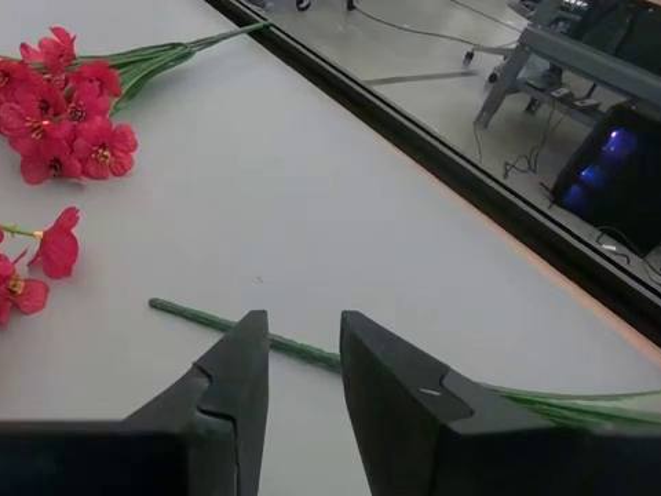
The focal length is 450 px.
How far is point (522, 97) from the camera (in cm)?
290.9
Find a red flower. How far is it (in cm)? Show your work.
Position in the image: (105, 145)
Edges: (75, 148), (137, 148)
Apparent size = 137 - 75 = 62 px
True size ~ 3.2 cm
Depth = focal length * true size / apparent size = 450 * 3.2 / 62 = 23.2 cm
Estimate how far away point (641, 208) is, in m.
1.853
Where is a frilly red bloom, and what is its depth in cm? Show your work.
Position in the image: (22, 294)
Edges: (6, 261), (26, 314)
Apparent size = sqrt((26 - 6)**2 + (314 - 261)**2) = 57 px
True size ~ 2.3 cm
Depth = focal length * true size / apparent size = 450 * 2.3 / 57 = 18.2 cm
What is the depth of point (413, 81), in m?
2.836
